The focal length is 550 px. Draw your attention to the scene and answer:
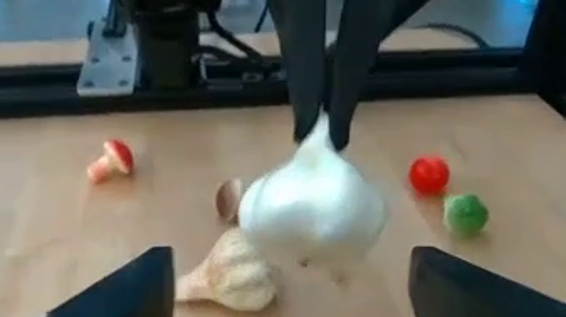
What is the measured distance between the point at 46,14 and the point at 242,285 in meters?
3.181

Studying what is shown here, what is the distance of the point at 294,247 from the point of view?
0.130m

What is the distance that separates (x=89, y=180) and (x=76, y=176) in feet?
0.038

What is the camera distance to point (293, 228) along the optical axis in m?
0.128

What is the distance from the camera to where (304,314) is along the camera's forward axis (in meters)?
0.308

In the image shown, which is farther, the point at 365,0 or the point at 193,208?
the point at 193,208

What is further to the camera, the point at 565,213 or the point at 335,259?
the point at 565,213

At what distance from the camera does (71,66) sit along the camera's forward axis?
52.4 centimetres

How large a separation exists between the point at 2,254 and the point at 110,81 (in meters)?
0.207

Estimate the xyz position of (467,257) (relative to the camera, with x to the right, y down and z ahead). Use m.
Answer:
(0.118, 0.064, 0.356)

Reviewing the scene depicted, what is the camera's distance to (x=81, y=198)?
1.259 ft

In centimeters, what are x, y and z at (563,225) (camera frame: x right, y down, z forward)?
(19.4, 4.7, 38.8)

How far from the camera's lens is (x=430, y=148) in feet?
1.528

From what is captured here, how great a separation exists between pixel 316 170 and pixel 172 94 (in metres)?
0.379

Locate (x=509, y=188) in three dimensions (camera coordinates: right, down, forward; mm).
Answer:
(170, 23, 422)

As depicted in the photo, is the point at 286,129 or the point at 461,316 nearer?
the point at 461,316

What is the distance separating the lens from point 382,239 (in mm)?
367

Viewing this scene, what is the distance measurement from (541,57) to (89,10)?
3.012 meters

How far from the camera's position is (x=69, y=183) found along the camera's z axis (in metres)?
0.398

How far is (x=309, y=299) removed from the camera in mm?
319

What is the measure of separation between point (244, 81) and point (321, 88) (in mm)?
368

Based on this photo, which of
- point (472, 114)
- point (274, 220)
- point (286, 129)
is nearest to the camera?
point (274, 220)

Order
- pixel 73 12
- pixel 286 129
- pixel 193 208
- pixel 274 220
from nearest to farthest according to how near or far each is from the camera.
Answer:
1. pixel 274 220
2. pixel 193 208
3. pixel 286 129
4. pixel 73 12
